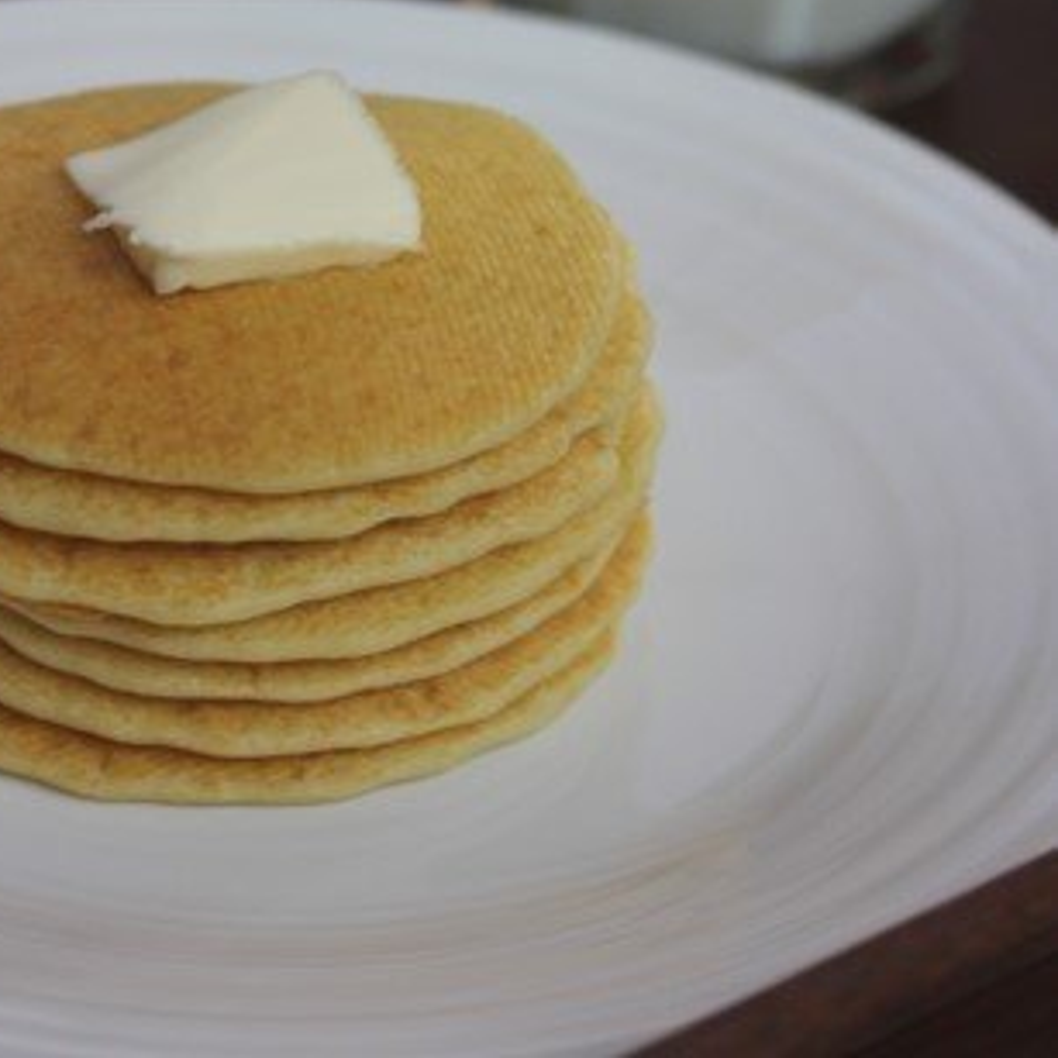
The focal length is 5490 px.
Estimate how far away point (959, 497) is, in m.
0.687
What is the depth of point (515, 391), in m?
0.634
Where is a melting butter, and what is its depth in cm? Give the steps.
Pixel: (256, 187)
Opposite edges: (91, 201), (408, 177)
Span in the image = √((408 - 91)² + (201 - 177)²) = 318 px
True span ≈ 3.8 cm
Distance = focal length · true span / span in the image = 5490 · 3.8 / 318 = 65.6 cm
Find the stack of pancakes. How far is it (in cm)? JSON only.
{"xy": [225, 466], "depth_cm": 62.1}
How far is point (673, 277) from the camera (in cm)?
72.4
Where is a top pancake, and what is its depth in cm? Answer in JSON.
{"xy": [236, 353], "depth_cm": 63.4}
